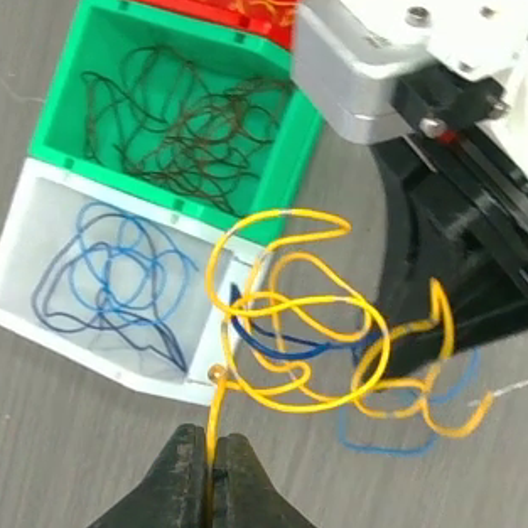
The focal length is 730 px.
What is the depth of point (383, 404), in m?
0.518
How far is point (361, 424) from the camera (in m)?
0.523
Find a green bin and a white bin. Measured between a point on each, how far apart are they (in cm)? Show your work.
Green bin: pixel (58, 125), depth ~ 51.8 cm
White bin: pixel (4, 270), depth ~ 53.0 cm
Gap in the image plane ~ 11.0 cm
Depth gap = 53.0 - 51.8 = 1.2 cm
Total distance = sqrt(gap in the image plane**2 + depth gap**2) = sqrt(11.0**2 + 1.2**2) = 11.1 cm
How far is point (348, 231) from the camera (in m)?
0.508
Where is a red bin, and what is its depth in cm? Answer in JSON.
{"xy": [177, 9], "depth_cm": 47.9}
